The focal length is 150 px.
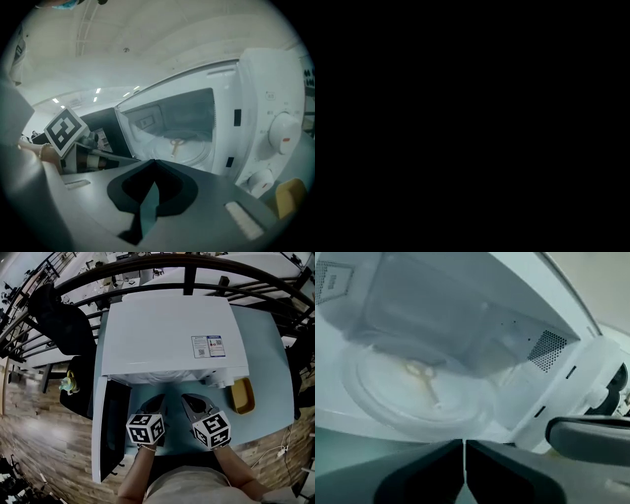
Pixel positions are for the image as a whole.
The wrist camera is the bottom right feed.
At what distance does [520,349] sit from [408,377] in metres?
0.194

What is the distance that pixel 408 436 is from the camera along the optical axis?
17.5cm

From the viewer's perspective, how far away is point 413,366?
0.257 m

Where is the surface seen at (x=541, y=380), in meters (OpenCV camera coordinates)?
(0.102, 0.005, 0.220)

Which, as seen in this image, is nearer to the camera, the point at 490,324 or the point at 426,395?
the point at 426,395

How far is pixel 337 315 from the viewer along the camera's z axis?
7.24 inches

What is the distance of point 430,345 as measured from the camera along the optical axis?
0.381m

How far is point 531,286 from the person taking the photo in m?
0.113

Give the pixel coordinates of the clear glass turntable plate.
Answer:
[418, 387]

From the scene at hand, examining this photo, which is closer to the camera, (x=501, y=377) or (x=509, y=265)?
(x=509, y=265)

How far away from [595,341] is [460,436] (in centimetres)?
23.5

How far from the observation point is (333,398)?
0.125 metres

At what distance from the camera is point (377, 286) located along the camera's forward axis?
258 mm

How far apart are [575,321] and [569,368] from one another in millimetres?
73

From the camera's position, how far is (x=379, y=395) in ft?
0.553

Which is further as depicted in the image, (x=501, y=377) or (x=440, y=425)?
(x=501, y=377)

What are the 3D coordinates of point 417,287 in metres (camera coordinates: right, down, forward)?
(-0.122, -0.198, 0.294)

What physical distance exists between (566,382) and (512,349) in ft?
0.366
